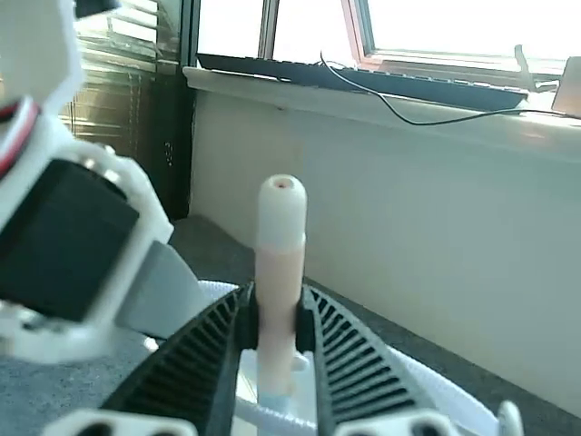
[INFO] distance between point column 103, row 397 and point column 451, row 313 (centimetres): 36
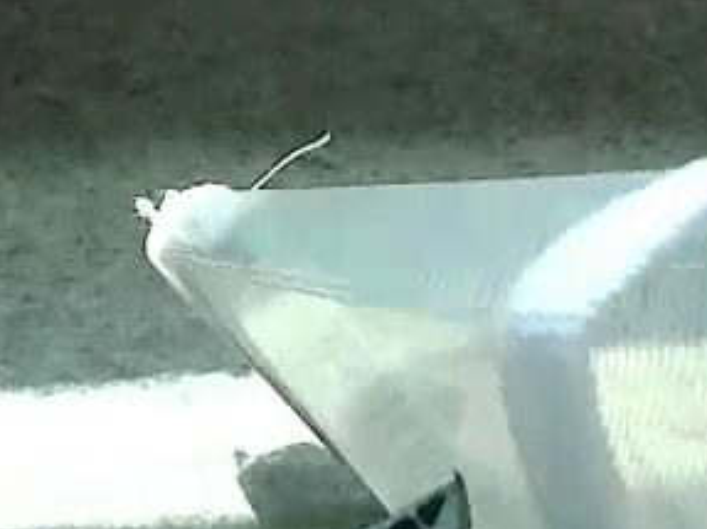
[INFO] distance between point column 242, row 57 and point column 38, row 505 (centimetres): 22
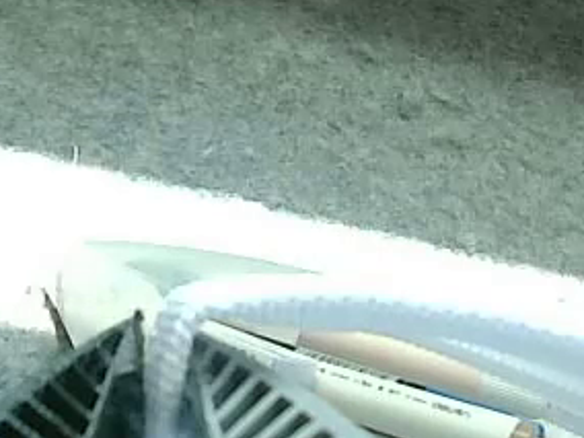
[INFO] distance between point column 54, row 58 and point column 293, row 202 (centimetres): 12
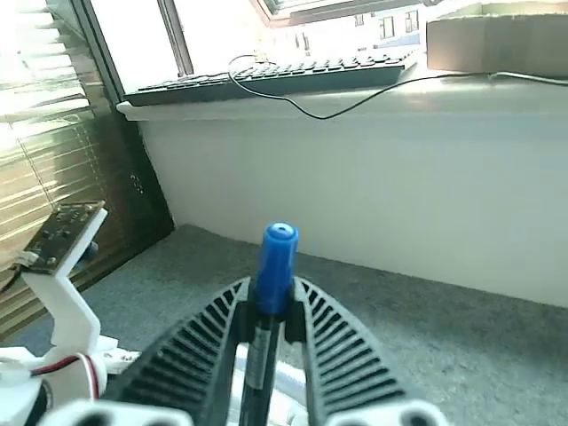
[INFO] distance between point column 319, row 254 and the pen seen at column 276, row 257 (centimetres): 54
